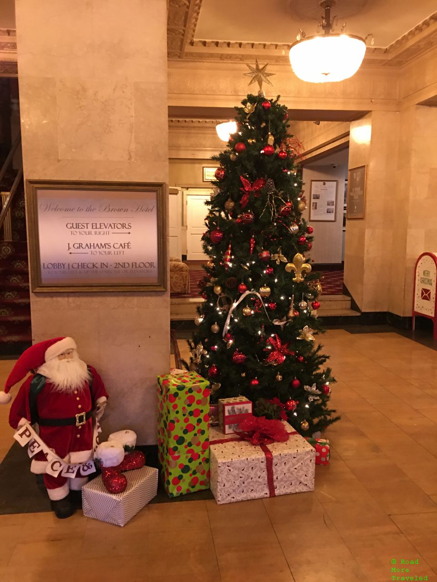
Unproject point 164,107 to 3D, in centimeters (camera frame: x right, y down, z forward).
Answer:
(-31, -103, 261)

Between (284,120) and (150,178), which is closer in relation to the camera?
(150,178)

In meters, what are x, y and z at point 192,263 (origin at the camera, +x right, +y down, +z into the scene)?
(-0.71, -0.76, 12.57)

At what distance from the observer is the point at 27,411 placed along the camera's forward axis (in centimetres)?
231

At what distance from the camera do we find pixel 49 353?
2332 mm

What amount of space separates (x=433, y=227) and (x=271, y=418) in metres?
4.71

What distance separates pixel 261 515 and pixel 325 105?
5.46m

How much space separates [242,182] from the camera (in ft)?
9.84

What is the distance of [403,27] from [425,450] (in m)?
4.56

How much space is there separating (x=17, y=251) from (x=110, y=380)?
4.02m

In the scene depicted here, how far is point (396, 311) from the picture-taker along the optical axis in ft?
21.9

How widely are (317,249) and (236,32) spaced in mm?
7101

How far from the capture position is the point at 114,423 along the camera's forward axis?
9.08 feet

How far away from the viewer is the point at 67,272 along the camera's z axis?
260 centimetres

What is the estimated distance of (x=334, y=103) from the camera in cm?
627

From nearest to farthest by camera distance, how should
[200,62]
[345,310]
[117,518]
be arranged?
[117,518], [200,62], [345,310]

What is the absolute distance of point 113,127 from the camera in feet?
8.43

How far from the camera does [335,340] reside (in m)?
5.98

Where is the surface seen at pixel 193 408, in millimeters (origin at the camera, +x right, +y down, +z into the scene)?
(-134, 624, 2459)

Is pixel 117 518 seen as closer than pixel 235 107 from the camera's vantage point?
Yes

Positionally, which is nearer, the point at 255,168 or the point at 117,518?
the point at 117,518

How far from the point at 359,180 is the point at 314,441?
4.91 metres

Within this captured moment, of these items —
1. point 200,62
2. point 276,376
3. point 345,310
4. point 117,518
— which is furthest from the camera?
point 345,310
